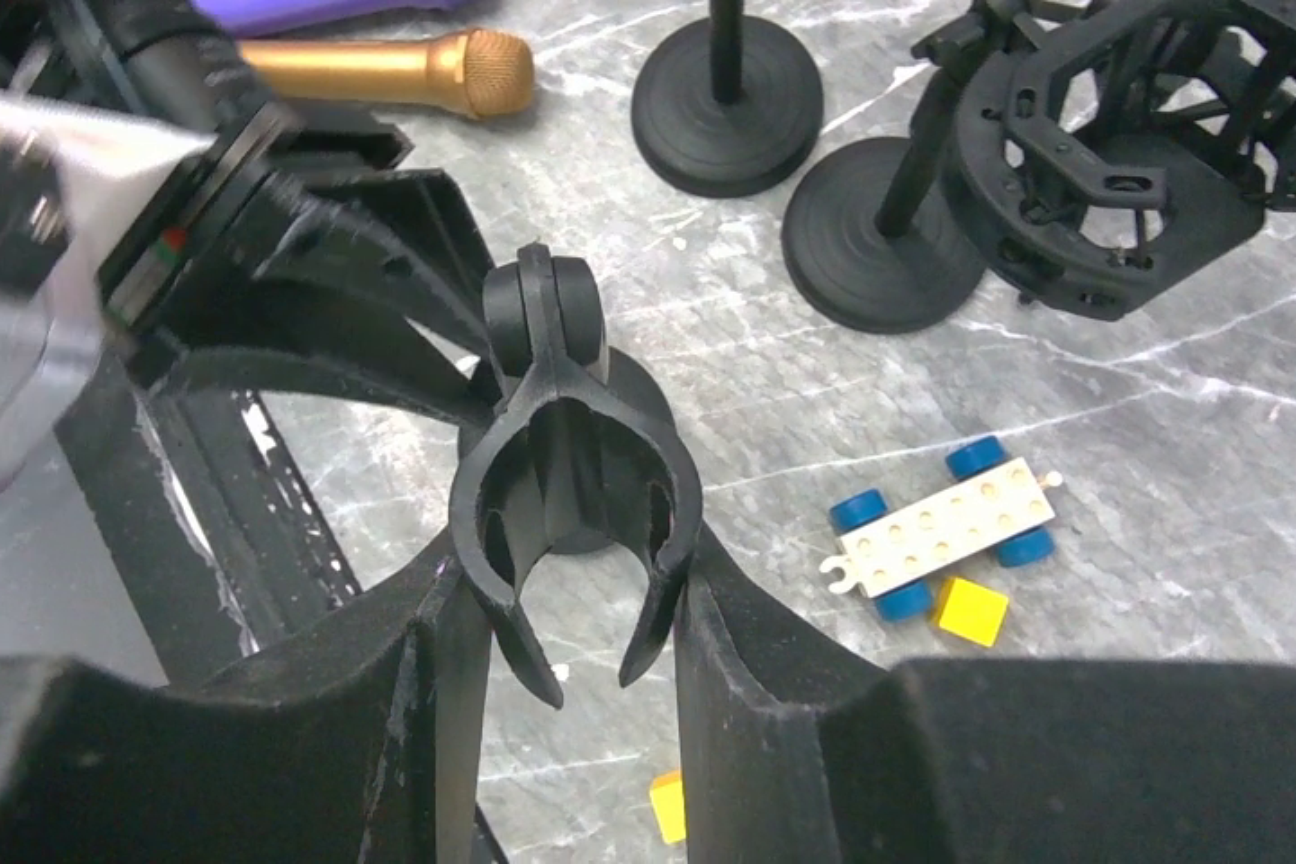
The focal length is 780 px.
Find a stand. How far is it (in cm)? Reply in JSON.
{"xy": [728, 103], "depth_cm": 43.6}
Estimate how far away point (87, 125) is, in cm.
17.1
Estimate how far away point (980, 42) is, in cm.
25.1
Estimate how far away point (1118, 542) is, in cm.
38.7
